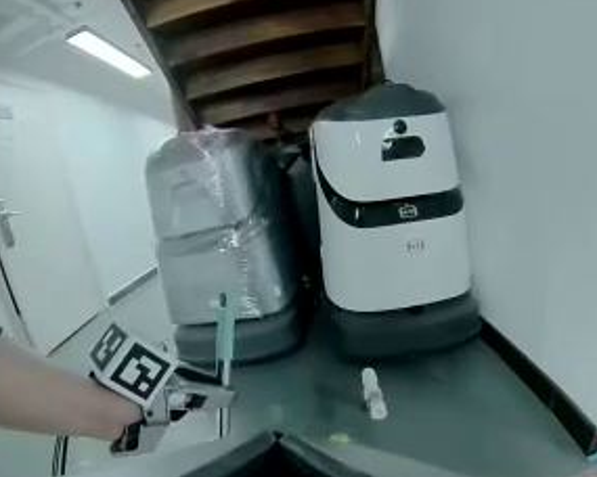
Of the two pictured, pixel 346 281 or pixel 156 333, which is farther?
pixel 156 333

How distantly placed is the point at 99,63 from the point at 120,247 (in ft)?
6.953

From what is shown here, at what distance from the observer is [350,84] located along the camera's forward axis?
214.5 cm

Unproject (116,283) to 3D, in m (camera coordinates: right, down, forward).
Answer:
(-1.805, 0.416, 2.836)

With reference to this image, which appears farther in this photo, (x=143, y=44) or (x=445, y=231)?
(x=143, y=44)

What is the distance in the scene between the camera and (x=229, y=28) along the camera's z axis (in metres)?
1.631

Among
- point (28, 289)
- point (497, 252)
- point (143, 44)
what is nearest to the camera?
point (497, 252)

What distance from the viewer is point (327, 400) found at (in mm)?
1071

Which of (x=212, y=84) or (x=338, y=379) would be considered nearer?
(x=338, y=379)

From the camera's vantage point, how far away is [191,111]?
80.57 inches

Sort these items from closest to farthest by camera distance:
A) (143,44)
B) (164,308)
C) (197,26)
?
(197,26), (164,308), (143,44)

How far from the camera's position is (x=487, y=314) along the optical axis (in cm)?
120.4

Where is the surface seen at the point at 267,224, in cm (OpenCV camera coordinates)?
(-13.7, -6.1, 139.1)

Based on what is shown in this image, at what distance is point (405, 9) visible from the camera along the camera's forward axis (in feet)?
4.822

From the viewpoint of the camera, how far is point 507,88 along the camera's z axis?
0.869 m

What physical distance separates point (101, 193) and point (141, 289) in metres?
1.066

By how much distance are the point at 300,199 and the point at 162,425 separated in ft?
5.949

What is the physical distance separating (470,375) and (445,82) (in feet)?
3.948

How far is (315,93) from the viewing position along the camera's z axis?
2.157 m

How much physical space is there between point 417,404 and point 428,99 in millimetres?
1108

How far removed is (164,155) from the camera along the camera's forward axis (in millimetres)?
1287

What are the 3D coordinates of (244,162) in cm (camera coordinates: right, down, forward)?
(-23.0, -33.0, 134.1)

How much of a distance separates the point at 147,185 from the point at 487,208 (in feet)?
4.605
